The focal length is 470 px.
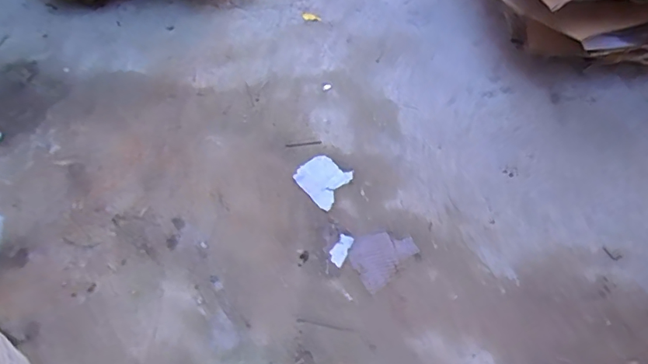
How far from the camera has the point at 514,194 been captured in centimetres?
85.7

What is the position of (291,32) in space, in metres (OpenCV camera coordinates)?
(-0.082, -0.379, 1.202)

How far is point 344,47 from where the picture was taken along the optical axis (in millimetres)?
1148

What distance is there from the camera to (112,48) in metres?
1.136

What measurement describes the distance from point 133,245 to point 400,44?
2.592 feet

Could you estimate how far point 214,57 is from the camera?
1.107 m

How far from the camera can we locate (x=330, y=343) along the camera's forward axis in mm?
664

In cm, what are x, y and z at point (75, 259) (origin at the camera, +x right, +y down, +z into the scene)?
(-38.4, 12.0, 73.6)

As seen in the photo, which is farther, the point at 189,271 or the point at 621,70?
the point at 621,70

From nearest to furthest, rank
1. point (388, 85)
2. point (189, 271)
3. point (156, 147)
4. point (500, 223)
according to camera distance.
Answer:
point (189, 271), point (500, 223), point (156, 147), point (388, 85)

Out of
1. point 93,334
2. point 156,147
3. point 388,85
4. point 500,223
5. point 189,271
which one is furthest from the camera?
point 388,85

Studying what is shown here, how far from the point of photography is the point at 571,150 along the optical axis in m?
0.935

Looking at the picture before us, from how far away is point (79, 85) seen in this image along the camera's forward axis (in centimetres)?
105.4

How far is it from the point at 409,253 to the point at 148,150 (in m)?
0.516

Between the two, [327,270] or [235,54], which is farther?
[235,54]

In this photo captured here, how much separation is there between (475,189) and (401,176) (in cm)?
13.5

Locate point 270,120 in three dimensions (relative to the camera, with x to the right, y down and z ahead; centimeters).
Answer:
(-11.0, -12.4, 96.4)

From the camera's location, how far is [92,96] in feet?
3.302

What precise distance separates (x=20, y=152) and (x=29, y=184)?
9.8cm

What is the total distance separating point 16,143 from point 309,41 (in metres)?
0.667

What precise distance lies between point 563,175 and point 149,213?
0.748 m

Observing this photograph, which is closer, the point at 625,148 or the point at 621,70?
the point at 625,148

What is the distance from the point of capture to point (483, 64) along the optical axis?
1127 millimetres
